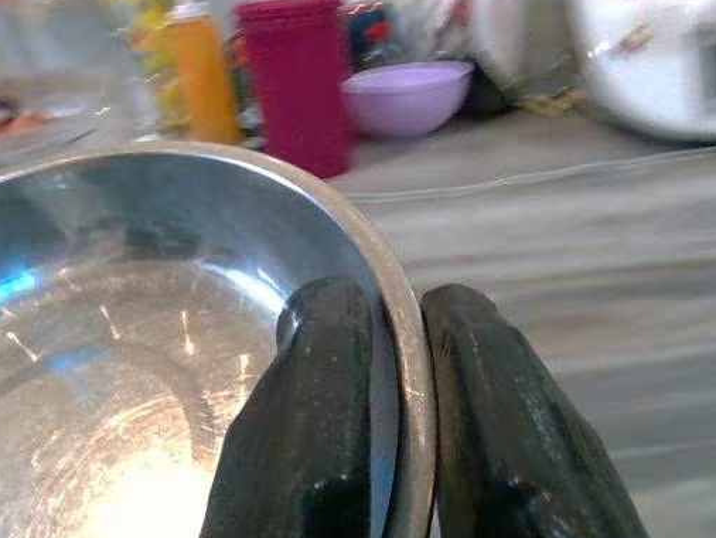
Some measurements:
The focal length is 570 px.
Which object lies further away from the lens, point <362, 360> or point <77, 347>?
Answer:
point <77, 347>
Camera distance of point <157, 0>?
Answer:
673 millimetres
What's the camera depth reading for point <610, 320>?
Answer:
311 millimetres
Say whether point <116, 452> sits closer to the lens than point <280, 402> does.
Answer:
no
Please estimate how far point <157, 0> lies from point <77, 347>.
Answer:
640 millimetres
distance from camera to point <68, 473>?
Answer:
125 millimetres
